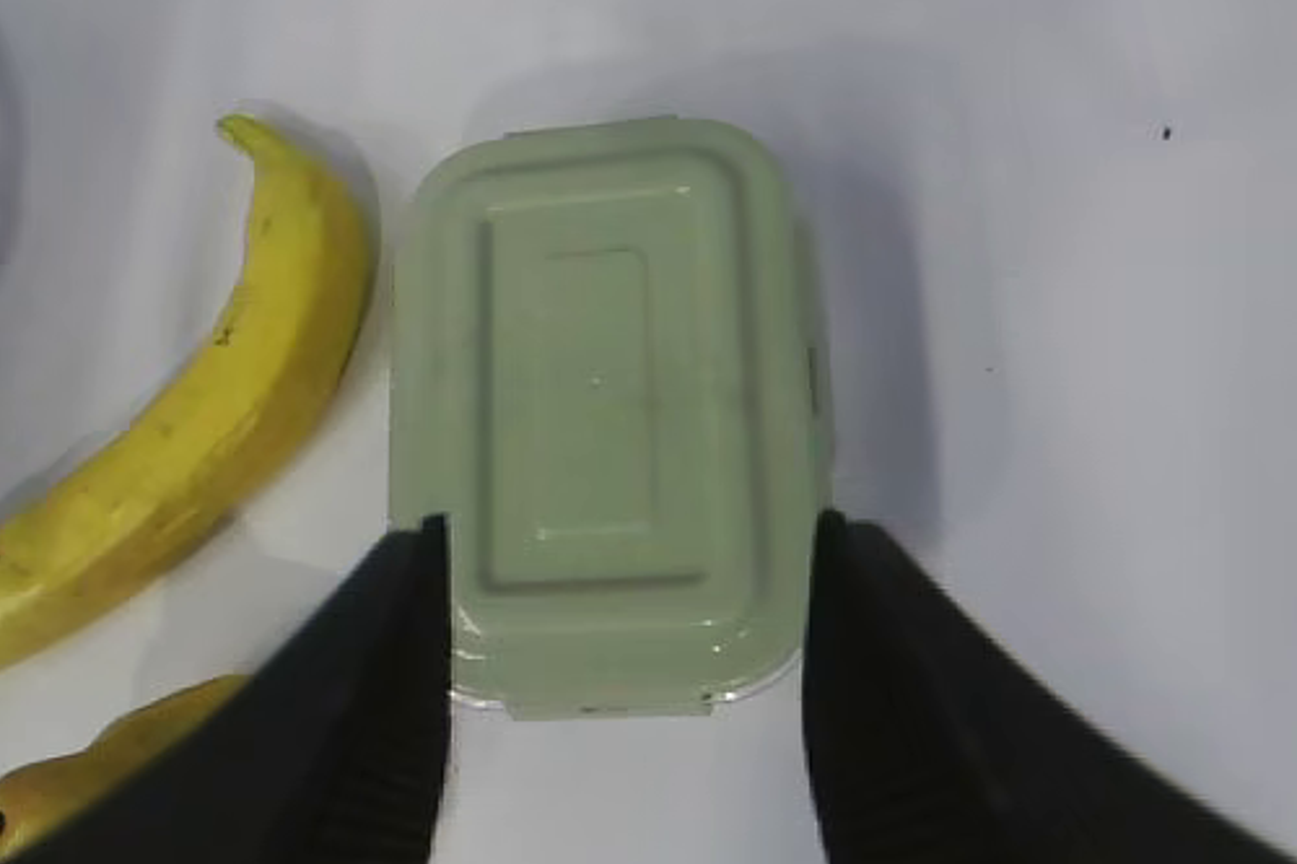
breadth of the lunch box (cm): 11
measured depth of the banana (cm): 35
